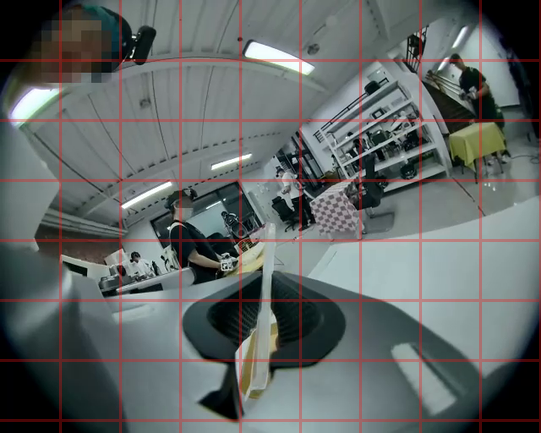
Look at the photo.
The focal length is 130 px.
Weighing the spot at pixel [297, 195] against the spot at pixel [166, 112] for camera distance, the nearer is the spot at pixel [166, 112].
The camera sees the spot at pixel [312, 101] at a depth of 2.7 m.
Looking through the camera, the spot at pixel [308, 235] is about 2.8 m away.
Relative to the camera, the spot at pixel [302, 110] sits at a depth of 3.0 m.
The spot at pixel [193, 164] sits 2.9 m from the camera.
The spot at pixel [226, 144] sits 2.9 m from the camera.
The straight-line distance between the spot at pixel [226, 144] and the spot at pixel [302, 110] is 2.3 m.
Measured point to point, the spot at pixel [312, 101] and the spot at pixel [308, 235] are 3.5 m apart.
